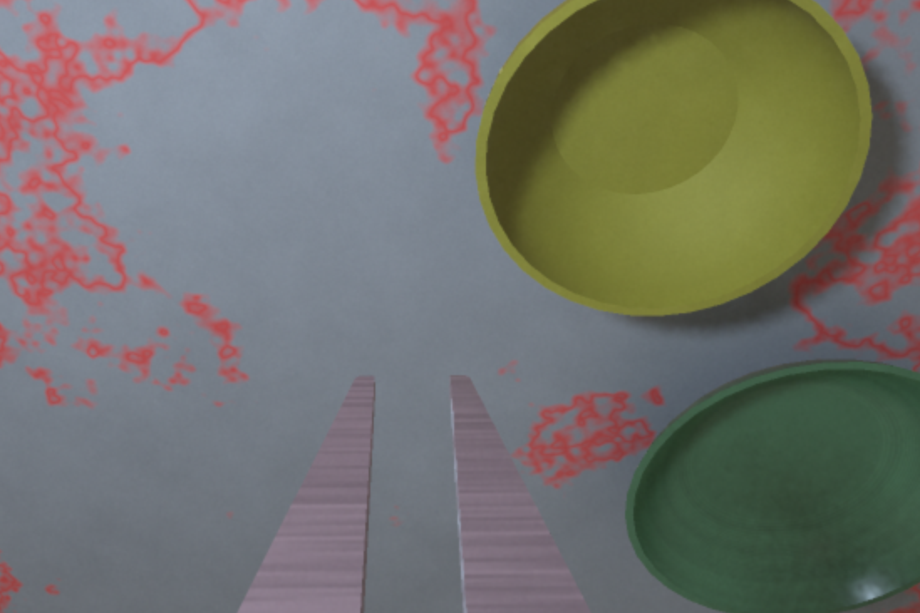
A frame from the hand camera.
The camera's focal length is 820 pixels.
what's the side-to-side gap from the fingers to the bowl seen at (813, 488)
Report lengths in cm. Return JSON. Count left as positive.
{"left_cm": -16.2}
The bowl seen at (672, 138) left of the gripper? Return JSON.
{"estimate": false}
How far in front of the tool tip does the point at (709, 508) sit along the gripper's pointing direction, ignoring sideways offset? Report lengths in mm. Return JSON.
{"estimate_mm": 135}
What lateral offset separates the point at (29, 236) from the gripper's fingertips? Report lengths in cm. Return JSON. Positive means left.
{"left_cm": 13.6}
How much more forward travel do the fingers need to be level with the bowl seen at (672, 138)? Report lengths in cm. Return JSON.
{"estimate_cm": 13.8}
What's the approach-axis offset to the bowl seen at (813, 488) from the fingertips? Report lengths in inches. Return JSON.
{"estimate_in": 5.3}
